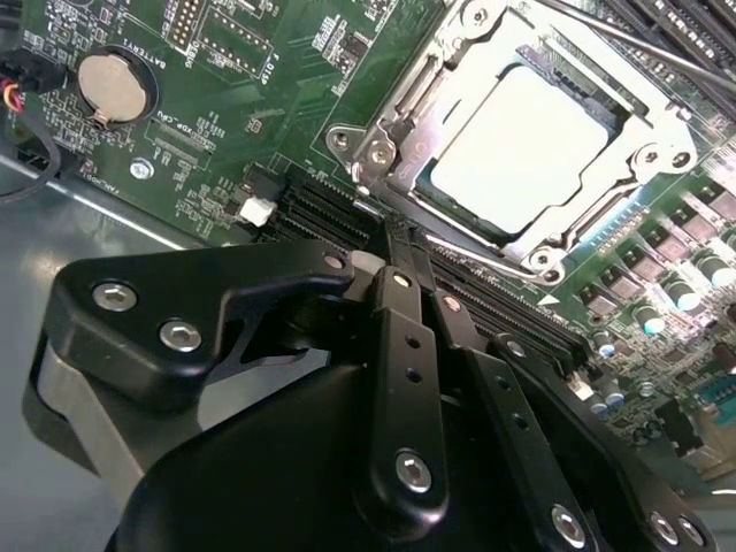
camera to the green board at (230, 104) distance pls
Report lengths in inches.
Roughly 5.6 inches from the viewpoint.
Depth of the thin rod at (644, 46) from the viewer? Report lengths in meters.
Its depth is about 0.125 meters.
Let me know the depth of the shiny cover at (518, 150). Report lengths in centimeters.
It's roughly 13.8 centimeters from the lens.
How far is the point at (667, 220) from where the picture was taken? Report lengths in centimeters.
The depth is 15.7 centimeters.
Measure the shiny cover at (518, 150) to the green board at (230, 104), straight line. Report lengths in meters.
About 0.090 meters, straight-line.
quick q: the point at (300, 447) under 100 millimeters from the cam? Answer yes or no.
Yes
